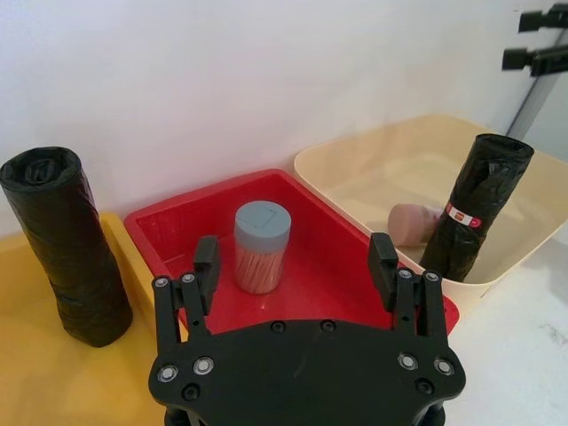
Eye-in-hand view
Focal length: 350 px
camera range to the spot at (316,19) (m)	0.349
the spot at (268,232) z distance from camera (m)	0.308
the spot at (200,189) z-depth (m)	0.367
